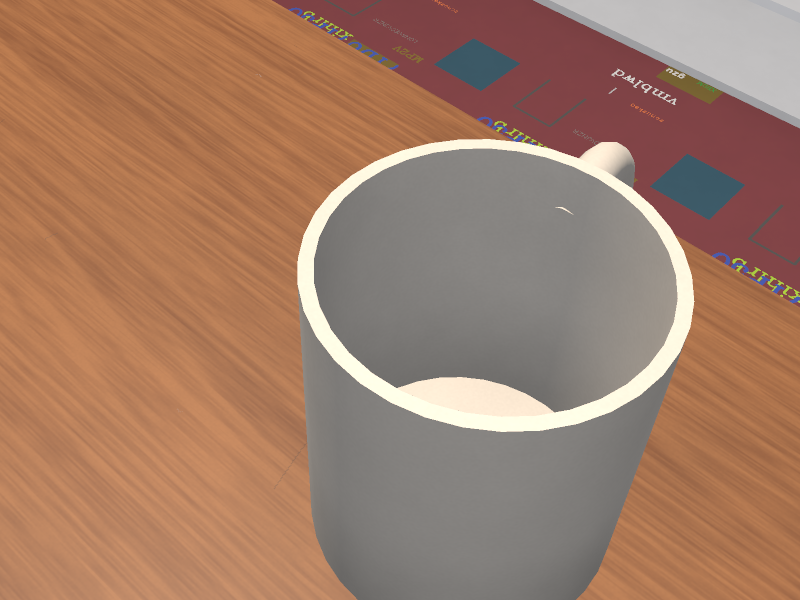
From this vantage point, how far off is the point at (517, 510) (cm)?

approx. 19.1 centimetres

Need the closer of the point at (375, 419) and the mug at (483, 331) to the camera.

the point at (375, 419)

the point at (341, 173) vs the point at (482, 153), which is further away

the point at (341, 173)

